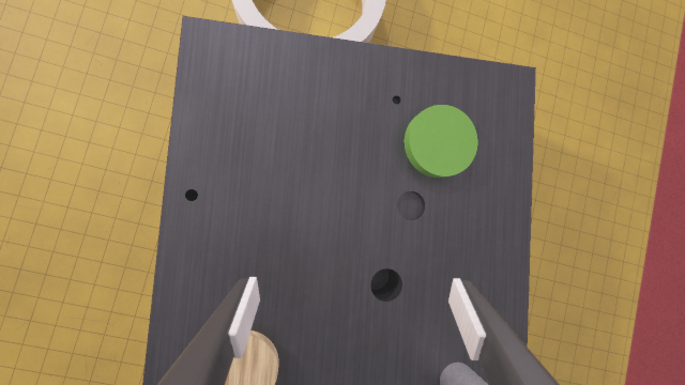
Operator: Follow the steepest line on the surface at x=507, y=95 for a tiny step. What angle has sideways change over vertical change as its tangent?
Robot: About 90°
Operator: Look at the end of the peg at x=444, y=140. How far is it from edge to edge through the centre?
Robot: About 4 centimeters
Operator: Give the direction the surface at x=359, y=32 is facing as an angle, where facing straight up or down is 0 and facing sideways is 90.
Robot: About 0°
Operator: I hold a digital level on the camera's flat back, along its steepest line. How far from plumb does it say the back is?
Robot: About 81°
